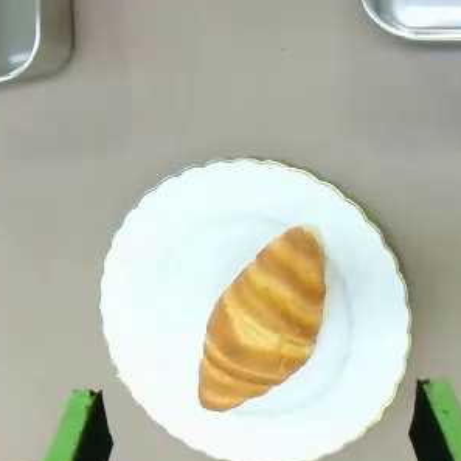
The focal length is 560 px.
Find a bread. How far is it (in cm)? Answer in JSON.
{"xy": [266, 315], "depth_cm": 33.7}
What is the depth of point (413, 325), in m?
0.356
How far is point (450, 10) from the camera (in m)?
0.310
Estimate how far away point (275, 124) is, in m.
0.359
